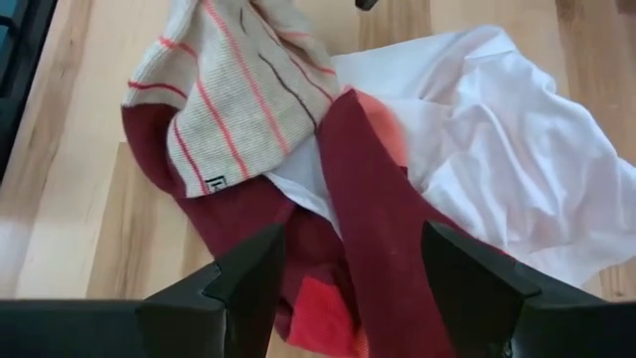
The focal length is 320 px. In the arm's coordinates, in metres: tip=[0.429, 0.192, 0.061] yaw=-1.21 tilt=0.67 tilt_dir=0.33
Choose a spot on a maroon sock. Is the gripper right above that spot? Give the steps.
Maroon sock: pixel (368, 229)
Where the gripper would land: (345, 246)
Offset right in the picture: about 0.010 m
Offset up in the picture: about 0.007 m
Picture right, in the arm's axes = (cos(yaw), sin(yaw)) = (cos(-1.21), sin(-1.21)) = (0.353, -0.936)
Picture up, in the arm's axes = (-sin(yaw), cos(yaw)) = (0.936, 0.353)
Move = offset right * picture right + offset up * picture up = 0.010 * (0.353, -0.936) + 0.007 * (0.936, 0.353) = (0.010, -0.007) m
Target = tip + move = (0.429, 0.192) + (0.010, -0.007) = (0.439, 0.185) m
Distance to move = sqrt(0.010^2 + (-0.007)^2) = 0.012 m
Lined up (within 0.02 m)? 0.012 < 0.02, so yes
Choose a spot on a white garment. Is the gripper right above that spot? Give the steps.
White garment: pixel (497, 170)
Where the gripper would land: (345, 246)
Offset right in the picture: about 0.068 m
Offset up in the picture: about 0.032 m
Picture right, in the arm's axes = (cos(yaw), sin(yaw)) = (cos(-1.21), sin(-1.21)) = (0.353, -0.936)
Picture up, in the arm's axes = (-sin(yaw), cos(yaw)) = (0.936, 0.353)
Move = offset right * picture right + offset up * picture up = 0.068 * (0.353, -0.936) + 0.032 * (0.936, 0.353) = (0.054, -0.052) m
Target = tip + move = (0.429, 0.192) + (0.054, -0.052) = (0.483, 0.140) m
Distance to move = sqrt(0.054^2 + (-0.052)^2) = 0.075 m
Lined up (within 0.02 m)? 0.075 >= 0.02, so no
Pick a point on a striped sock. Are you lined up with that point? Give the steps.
Striped sock: pixel (229, 89)
Where the gripper would land: (345, 246)
Offset right in the picture: about -0.047 m
Offset up in the picture: about 0.058 m
Picture right, in the arm's axes = (cos(yaw), sin(yaw)) = (cos(-1.21), sin(-1.21)) = (0.353, -0.936)
Picture up, in the arm's axes = (-sin(yaw), cos(yaw)) = (0.936, 0.353)
Move = offset right * picture right + offset up * picture up = -0.047 * (0.353, -0.936) + 0.058 * (0.936, 0.353) = (0.038, 0.064) m
Target = tip + move = (0.429, 0.192) + (0.038, 0.064) = (0.467, 0.256) m
Distance to move = sqrt(0.038^2 + 0.064^2) = 0.074 m
Lined up (within 0.02 m)? 0.074 >= 0.02, so no
